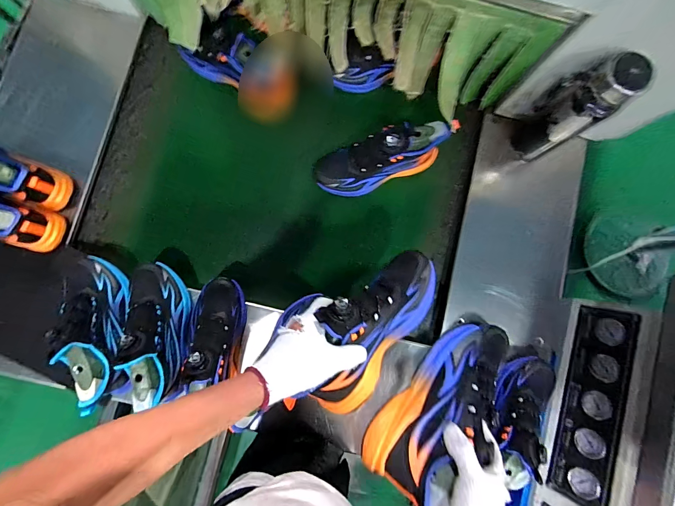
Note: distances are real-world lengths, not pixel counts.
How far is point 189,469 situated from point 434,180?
1166mm

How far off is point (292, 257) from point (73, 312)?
38.6 centimetres

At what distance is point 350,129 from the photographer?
2.415 feet

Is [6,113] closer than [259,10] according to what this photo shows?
No

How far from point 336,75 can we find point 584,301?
77.1 cm

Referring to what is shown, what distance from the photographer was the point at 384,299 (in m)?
0.444

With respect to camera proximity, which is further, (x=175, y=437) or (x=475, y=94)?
(x=475, y=94)

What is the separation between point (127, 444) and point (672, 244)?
5.611 ft

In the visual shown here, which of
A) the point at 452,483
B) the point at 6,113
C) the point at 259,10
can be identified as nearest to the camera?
the point at 452,483

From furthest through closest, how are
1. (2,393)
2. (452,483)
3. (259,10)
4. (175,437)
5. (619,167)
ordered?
(619,167) > (2,393) > (259,10) > (452,483) > (175,437)

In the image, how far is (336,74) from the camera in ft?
2.206

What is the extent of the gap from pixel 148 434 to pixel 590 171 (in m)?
1.895

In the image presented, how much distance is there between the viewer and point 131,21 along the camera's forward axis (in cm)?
66.8

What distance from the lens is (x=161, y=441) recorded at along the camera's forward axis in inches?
12.11

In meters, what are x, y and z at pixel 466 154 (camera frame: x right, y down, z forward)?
(0.286, -0.218, 0.704)

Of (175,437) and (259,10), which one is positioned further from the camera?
(259,10)

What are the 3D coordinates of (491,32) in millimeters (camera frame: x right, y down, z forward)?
(251, -359, 518)

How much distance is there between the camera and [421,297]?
47.2 cm

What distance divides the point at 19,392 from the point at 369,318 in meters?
1.570

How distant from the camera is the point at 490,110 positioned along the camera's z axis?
0.710 meters

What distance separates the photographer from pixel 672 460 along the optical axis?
45.2 centimetres

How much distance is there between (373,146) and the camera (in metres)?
0.623

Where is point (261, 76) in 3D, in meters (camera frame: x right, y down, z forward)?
(-0.138, -0.322, 0.579)
